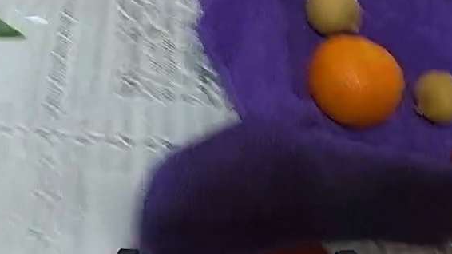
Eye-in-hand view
Operator: For a 0.03 metres opening, is the orange at (x=354, y=75) narrow enough?
Robot: no
Operator: Please give distance of the orange at (x=354, y=75) from the purple towel at (x=287, y=176).
Robot: 0.066 metres
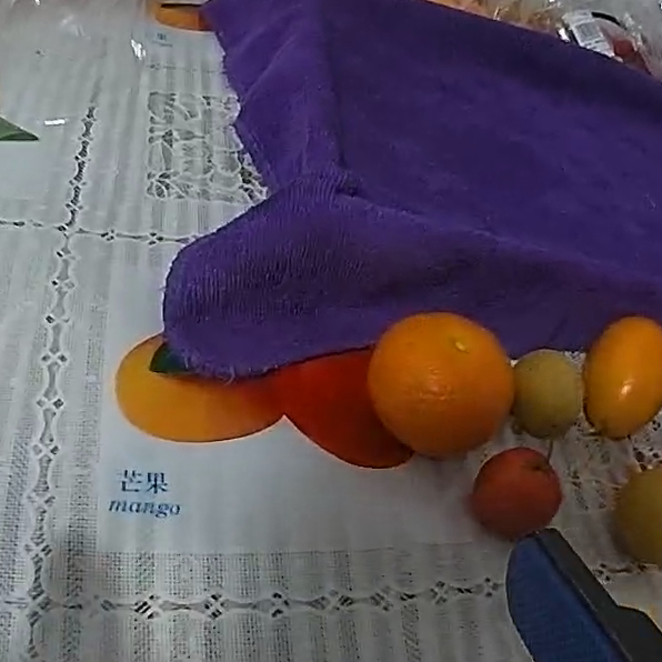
Operator: For a 0.093 metres opening, is the small orange fruit at (x=442, y=375) narrow enough?
Robot: yes
Operator: Please give distance of the small orange fruit at (x=442, y=375) from the small red fruit at (x=515, y=495).
Robot: 0.037 metres
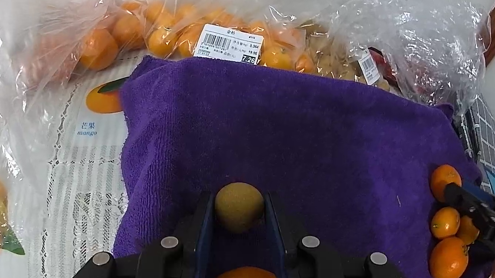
Operator: Please give distance of the purple towel at (x=348, y=155) from the small yellow-green fruit at (x=239, y=202).
Robot: 0.114 metres
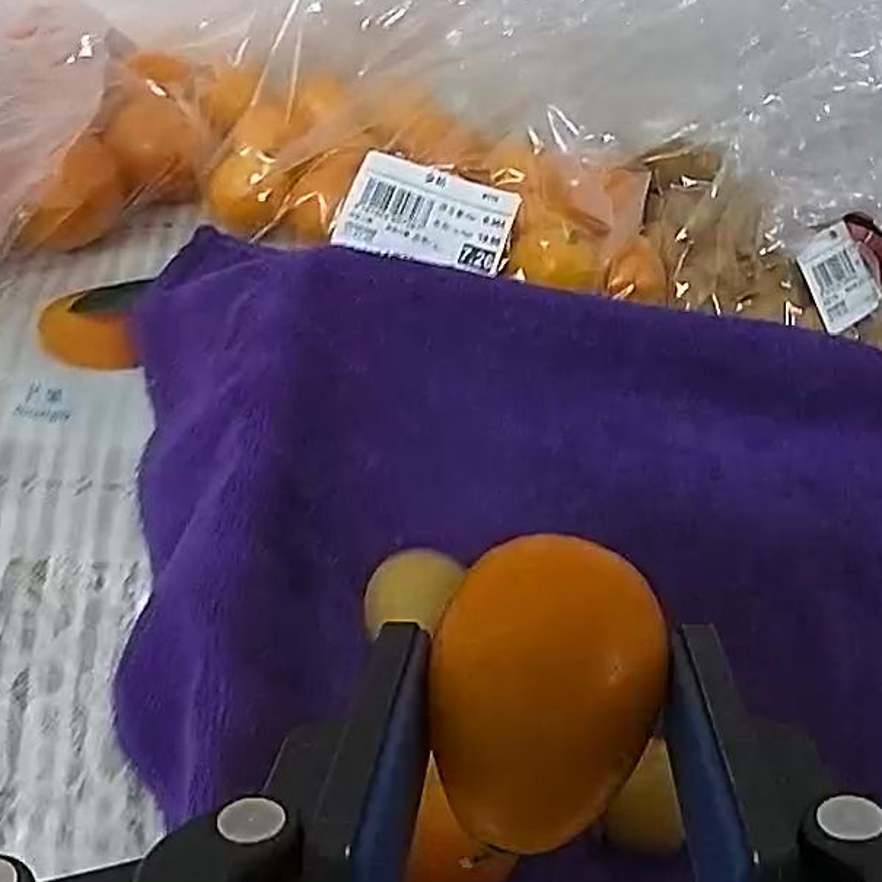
Operator: Please give distance of the purple towel at (x=856, y=512) from the orange at (x=548, y=649).
Robot: 0.211 metres
